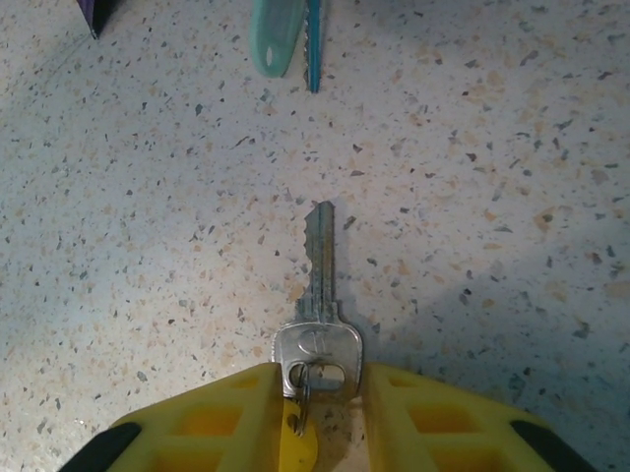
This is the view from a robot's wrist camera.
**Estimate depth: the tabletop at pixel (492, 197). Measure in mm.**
Looks like 94 mm.

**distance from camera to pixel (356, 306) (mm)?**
Maybe 101 mm.

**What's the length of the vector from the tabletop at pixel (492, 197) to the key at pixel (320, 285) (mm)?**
That's roughly 49 mm.

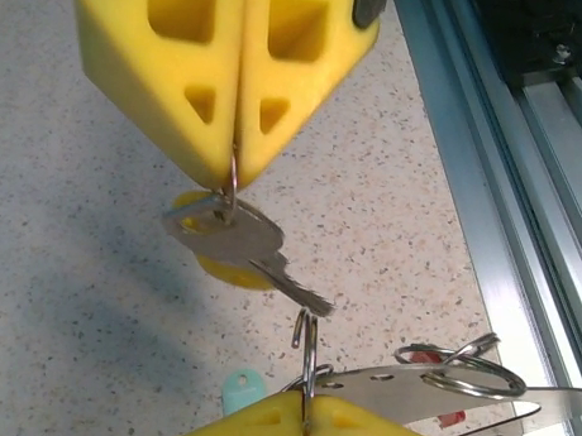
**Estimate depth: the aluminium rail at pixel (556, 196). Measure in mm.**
Looks like 276 mm.

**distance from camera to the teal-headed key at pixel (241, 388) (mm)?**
Maybe 249 mm.

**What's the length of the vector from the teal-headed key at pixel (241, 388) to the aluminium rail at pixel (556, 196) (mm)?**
That's roughly 204 mm.

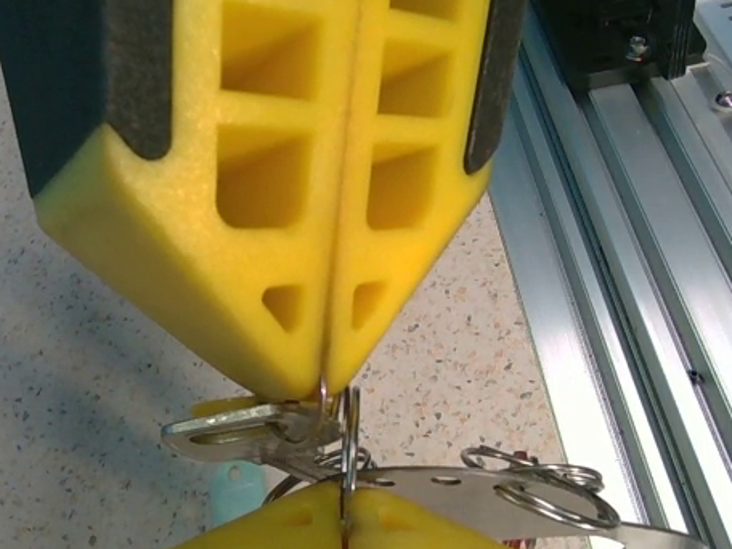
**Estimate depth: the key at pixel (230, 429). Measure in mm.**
Looks like 84 mm.

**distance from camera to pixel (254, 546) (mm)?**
Maybe 71 mm.

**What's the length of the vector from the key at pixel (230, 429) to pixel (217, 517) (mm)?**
That's roughly 176 mm.

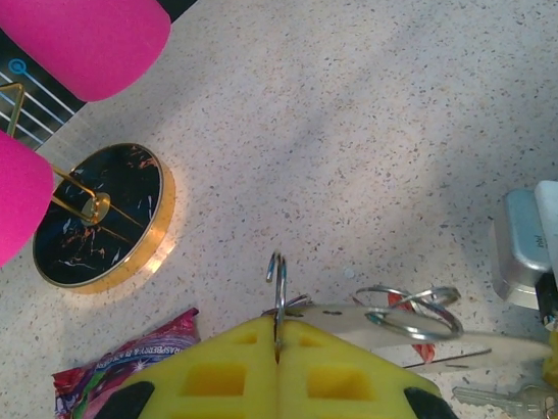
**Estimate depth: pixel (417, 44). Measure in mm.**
Looks like 355 mm.

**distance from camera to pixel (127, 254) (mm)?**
Maybe 340 mm.

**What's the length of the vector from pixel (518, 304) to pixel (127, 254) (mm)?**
That's roughly 293 mm.

